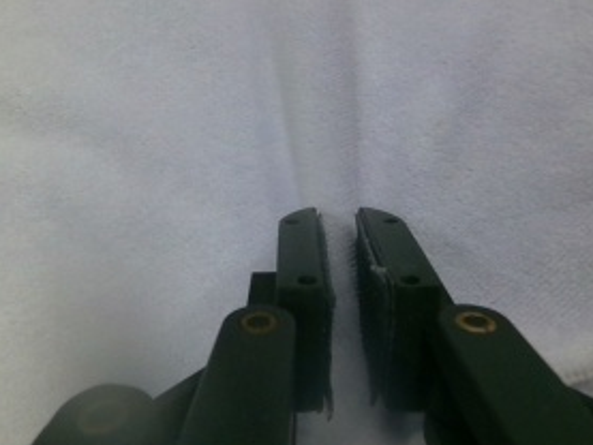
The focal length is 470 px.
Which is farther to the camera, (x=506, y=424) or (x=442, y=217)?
(x=442, y=217)

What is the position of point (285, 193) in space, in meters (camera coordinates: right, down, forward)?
(-0.003, -0.008, 0.135)

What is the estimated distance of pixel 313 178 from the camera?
13.4 cm

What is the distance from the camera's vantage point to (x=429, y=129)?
135 mm

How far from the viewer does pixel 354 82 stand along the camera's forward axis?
5.81 inches

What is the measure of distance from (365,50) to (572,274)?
0.09 m

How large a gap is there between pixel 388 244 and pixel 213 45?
0.373 feet

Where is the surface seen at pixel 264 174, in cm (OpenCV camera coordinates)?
(-1.0, -1.5, 14.1)

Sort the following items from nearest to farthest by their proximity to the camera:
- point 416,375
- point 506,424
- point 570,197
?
point 506,424
point 416,375
point 570,197

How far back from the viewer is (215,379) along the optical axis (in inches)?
2.32

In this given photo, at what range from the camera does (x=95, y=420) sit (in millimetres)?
56

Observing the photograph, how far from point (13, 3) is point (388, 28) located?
0.494 ft

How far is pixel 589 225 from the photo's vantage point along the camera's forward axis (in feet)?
0.37

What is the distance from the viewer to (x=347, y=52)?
15.4 centimetres

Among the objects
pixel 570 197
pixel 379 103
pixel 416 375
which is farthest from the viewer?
pixel 379 103

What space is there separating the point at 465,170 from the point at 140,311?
9.5 centimetres

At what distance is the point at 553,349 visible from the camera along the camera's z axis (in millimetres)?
97

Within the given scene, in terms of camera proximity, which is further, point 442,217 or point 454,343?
point 442,217

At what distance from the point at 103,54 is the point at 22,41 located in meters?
0.04

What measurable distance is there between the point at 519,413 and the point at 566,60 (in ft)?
0.41

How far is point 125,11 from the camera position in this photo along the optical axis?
0.18 metres

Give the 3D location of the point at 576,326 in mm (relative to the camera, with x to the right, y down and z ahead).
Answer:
(60, 22, 100)

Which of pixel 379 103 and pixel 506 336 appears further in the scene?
pixel 379 103
